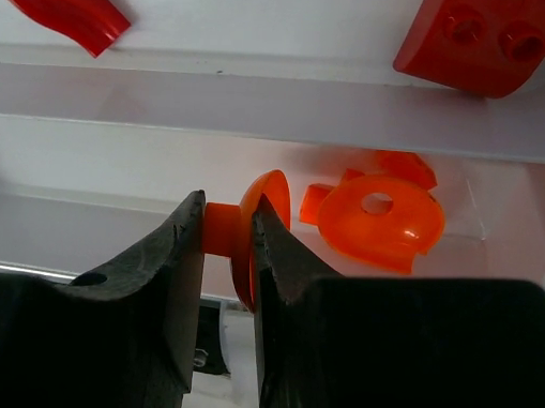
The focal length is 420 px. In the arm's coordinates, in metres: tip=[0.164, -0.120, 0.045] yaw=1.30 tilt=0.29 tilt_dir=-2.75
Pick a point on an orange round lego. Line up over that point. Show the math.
Orange round lego: at (242, 235)
Going straight down, the gripper lands at: (228, 200)
Gap right in the image ~ 0.009 m
Gap up in the image ~ 0.008 m, after correcting for the viewing angle (in raw pixels, the point is below the landing spot)
Image right, in the arm's axes = (cos(yaw), sin(yaw)) = (cos(1.30), sin(1.30)) = (0.267, 0.964)
Image up, in the arm's axes = (-sin(yaw), cos(yaw)) = (-0.964, 0.267)
Move = gap right * image right + gap up * image up = 0.009 * (0.267, 0.964) + 0.008 * (-0.964, 0.267) = (-0.005, 0.011) m
Target = tip + move = (0.164, -0.120) + (-0.005, 0.011) = (0.159, -0.109) m
Distance to move = sqrt((-0.005)**2 + 0.011**2) = 0.012 m
Lined up already (within 0.02 m)? 0.012 < 0.02, so yes
